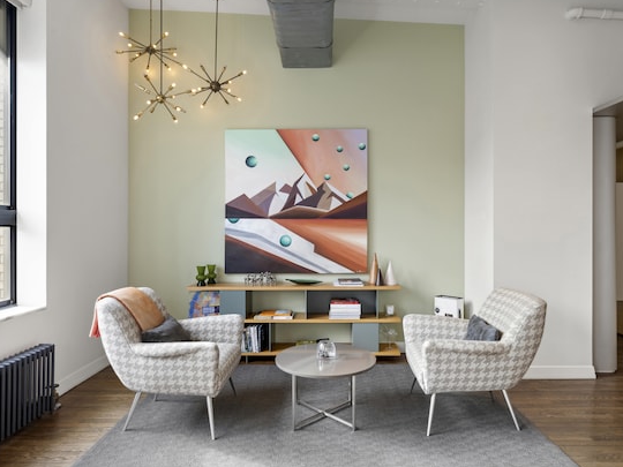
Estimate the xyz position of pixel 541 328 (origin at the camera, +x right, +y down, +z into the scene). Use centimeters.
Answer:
(152, 63, 281)

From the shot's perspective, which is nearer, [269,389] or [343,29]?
[269,389]

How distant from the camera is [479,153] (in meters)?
4.05

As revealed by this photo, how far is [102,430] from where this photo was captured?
281cm

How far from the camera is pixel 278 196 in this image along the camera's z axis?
4.43 meters

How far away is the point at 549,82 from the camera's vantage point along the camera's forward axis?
3734 mm

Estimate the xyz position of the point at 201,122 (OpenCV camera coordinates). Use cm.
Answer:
(-115, -116, 448)

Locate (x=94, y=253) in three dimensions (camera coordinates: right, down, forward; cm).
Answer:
(-194, 17, 386)

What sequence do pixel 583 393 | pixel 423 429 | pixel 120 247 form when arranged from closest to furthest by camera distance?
1. pixel 423 429
2. pixel 583 393
3. pixel 120 247

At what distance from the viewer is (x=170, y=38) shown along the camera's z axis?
14.7 ft

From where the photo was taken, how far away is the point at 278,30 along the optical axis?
3705mm

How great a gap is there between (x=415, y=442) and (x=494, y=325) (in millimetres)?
1058

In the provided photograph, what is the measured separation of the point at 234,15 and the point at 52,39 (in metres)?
1.83

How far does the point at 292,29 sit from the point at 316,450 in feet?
10.6

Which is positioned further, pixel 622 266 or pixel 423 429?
pixel 622 266

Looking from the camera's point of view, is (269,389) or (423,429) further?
(269,389)

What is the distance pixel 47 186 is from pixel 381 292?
10.3 ft

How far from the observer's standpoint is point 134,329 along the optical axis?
2.91m

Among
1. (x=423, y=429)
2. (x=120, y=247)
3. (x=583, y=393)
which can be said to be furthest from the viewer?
(x=120, y=247)

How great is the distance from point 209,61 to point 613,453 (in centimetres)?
464

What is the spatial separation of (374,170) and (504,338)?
7.29 feet

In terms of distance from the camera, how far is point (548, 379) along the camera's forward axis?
369 centimetres

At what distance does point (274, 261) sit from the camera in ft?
14.6
